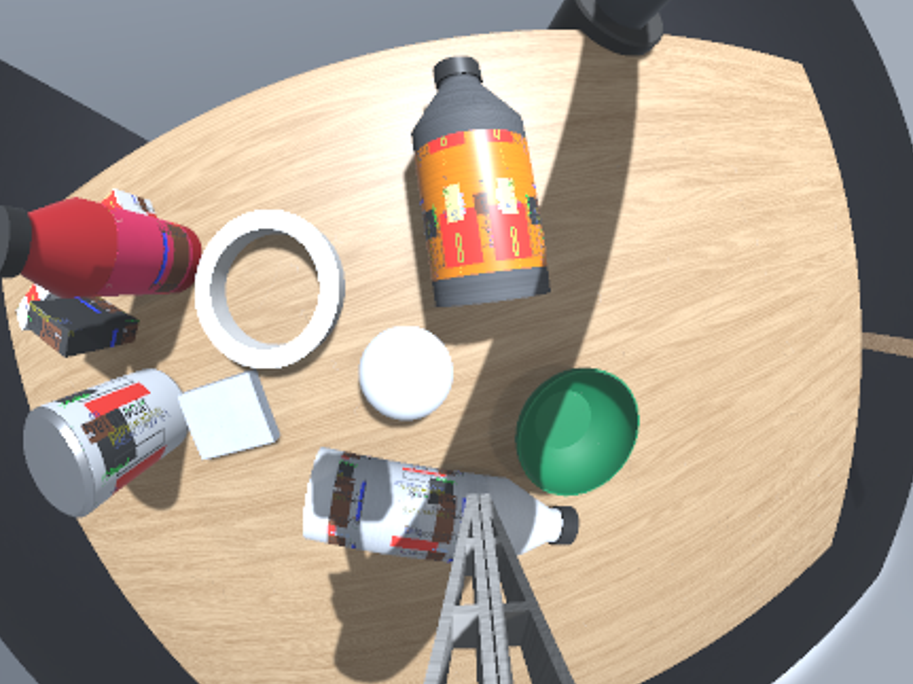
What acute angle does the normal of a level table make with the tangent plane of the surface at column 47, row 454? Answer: approx. 90°
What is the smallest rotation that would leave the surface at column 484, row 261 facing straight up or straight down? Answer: approx. 16°
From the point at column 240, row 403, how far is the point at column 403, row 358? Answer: approx. 125 mm
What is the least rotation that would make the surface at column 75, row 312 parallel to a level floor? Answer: approx. 90°
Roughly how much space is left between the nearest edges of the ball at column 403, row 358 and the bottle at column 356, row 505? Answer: approx. 32 mm
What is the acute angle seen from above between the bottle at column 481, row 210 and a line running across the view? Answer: approx. 82°
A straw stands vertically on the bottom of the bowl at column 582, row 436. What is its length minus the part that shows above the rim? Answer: approx. 34 mm
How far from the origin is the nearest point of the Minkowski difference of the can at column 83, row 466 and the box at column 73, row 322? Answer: approx. 23 mm
